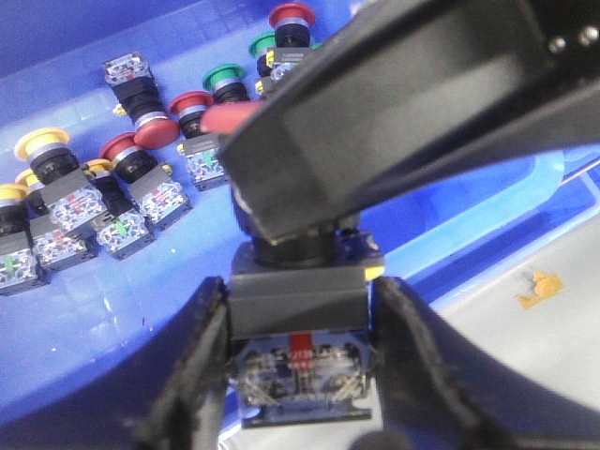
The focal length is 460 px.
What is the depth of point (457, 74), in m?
0.081
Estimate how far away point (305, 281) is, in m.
0.102
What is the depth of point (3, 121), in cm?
39.7
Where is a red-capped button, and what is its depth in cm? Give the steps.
Position in the image: (157, 133)
Opposite edges: (136, 134), (178, 134)
Size in pixels = 178 − 136 = 42 px
Physical size ≈ 3.4 cm
Distance from the camera = focal length × physical size ÷ size in pixels = 460 × 3.4 ÷ 42 = 37.2 cm
